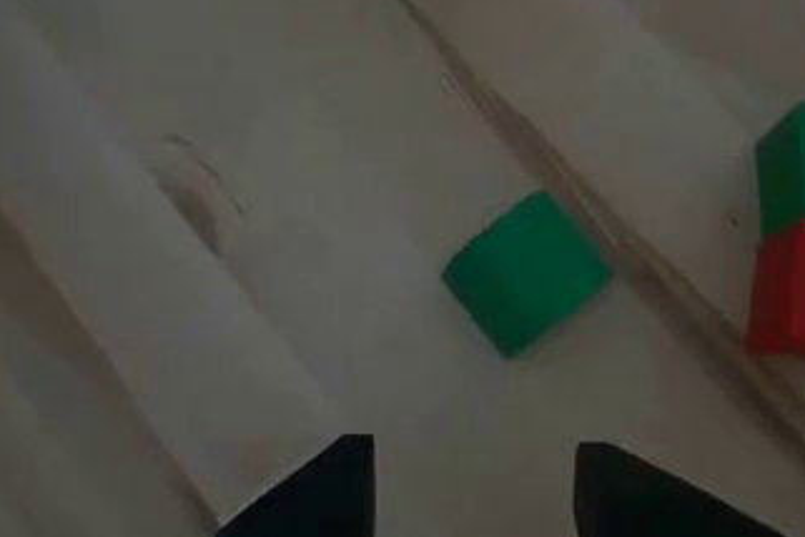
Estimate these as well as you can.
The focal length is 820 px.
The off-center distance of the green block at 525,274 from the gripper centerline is 20 millimeters right.
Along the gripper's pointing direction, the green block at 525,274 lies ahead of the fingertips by 109 millimeters.
